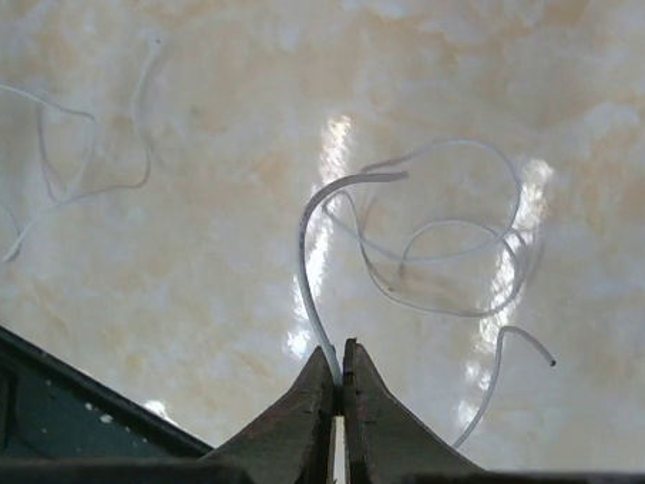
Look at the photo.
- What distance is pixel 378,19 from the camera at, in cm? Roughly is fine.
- 27 cm.
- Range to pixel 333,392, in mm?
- 109 mm.
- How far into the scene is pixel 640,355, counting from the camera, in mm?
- 220 mm.
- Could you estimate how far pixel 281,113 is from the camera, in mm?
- 297 mm.
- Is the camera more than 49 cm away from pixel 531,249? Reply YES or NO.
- NO.
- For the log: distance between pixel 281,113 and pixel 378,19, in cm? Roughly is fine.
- 7 cm.
